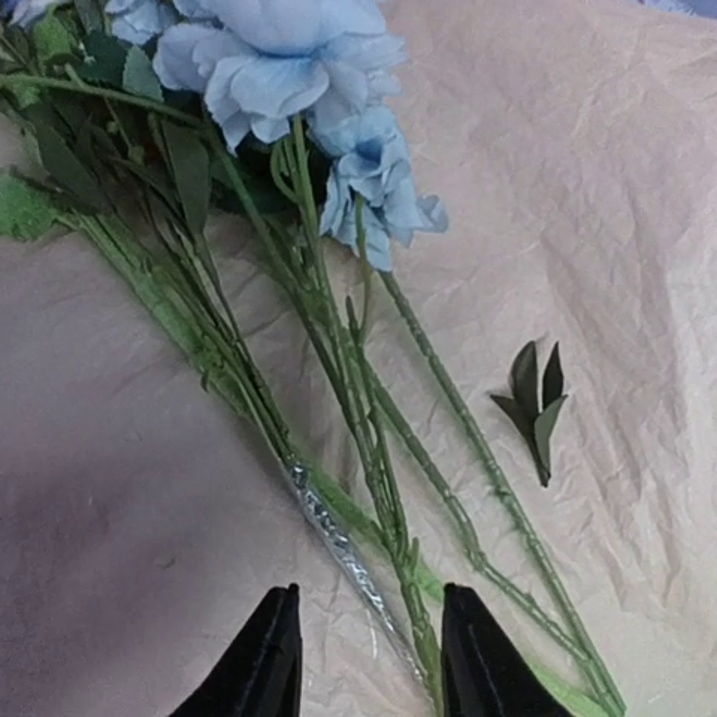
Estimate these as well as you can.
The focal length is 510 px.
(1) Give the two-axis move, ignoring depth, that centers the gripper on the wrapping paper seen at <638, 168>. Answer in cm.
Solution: Right by 12.0 cm, then up by 7.7 cm
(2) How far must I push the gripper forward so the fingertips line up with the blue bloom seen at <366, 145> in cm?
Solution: Approx. 12.7 cm
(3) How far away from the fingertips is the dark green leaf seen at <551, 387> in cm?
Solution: Approx. 13.1 cm
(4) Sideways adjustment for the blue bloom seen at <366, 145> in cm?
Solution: Left by 0.2 cm
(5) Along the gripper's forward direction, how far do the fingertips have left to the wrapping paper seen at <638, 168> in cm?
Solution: Approx. 15.3 cm
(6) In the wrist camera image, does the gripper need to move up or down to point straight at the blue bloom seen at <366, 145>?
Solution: Up
